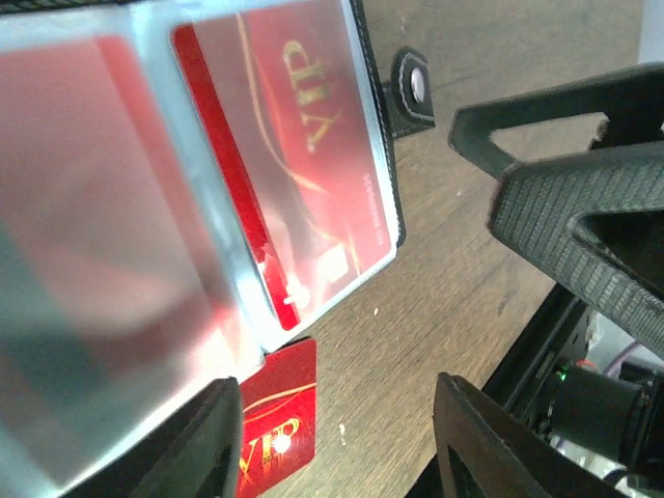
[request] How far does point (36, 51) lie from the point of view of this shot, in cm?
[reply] 7.3 cm.
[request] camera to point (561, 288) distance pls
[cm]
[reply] 36.8 cm.
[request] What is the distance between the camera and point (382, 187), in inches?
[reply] 5.6 in.
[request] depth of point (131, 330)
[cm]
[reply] 9.2 cm.
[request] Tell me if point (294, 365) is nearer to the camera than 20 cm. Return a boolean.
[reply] True
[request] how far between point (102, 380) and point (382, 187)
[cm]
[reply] 10.1 cm.
